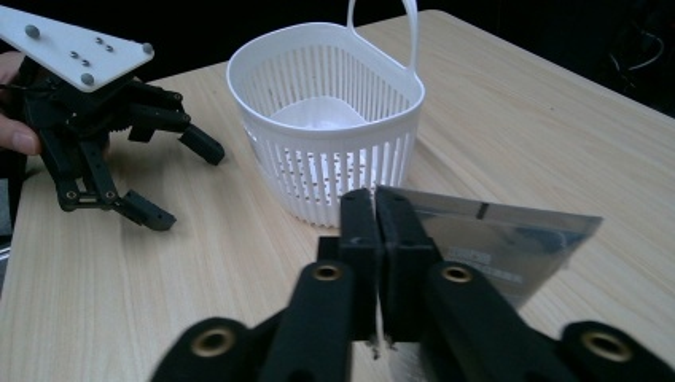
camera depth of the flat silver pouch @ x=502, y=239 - 83 mm
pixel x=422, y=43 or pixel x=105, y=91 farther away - pixel x=422, y=43
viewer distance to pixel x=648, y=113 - 359 mm
